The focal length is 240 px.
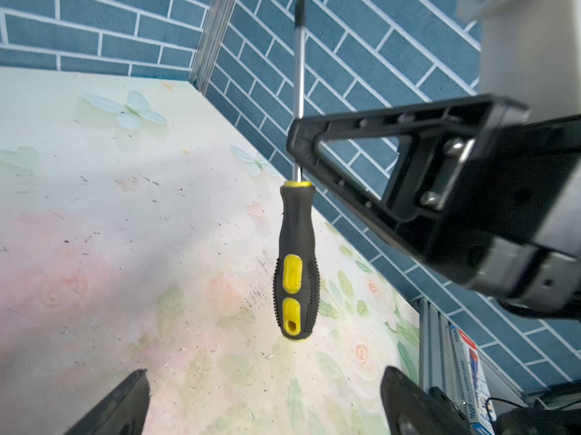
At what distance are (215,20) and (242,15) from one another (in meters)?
0.07

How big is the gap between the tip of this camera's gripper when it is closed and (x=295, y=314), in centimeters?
3.8

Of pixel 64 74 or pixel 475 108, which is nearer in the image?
pixel 475 108

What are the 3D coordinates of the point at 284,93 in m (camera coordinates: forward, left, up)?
(0.529, 0.017, 0.242)

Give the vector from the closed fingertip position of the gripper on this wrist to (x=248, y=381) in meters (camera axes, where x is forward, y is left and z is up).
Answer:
(0.144, 0.032, -0.099)

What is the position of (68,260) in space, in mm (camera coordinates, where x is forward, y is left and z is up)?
(201, 203, -36)

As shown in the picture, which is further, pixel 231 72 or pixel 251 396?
pixel 231 72

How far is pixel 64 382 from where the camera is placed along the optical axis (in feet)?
0.50

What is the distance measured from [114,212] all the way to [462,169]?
30.5 cm

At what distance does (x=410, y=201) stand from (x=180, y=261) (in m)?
0.24

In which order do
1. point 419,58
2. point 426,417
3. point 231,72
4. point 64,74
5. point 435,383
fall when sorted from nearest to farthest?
point 426,417 < point 64,74 < point 435,383 < point 419,58 < point 231,72

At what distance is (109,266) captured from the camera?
219 millimetres

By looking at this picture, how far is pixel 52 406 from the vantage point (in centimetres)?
14.3

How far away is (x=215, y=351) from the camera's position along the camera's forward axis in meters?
0.23

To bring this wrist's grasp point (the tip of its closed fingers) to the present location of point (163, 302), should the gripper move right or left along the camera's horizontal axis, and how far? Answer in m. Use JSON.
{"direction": "left", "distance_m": 0.118}

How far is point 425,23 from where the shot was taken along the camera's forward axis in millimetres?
437

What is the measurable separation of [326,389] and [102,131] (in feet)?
1.40

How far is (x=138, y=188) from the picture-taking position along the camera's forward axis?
11.54 inches

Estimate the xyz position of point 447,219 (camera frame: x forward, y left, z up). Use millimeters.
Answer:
(97, -57, -1)

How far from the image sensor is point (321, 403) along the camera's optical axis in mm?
269

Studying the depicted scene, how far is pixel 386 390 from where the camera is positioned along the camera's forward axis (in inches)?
3.41

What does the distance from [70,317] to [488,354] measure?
0.74 metres

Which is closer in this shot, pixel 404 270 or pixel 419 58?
pixel 419 58

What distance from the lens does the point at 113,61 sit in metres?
0.44

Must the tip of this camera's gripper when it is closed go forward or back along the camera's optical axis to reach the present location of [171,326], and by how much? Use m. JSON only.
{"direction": "forward", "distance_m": 0.131}

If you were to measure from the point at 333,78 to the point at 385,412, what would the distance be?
536 mm

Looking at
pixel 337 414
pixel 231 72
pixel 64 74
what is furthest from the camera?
pixel 231 72
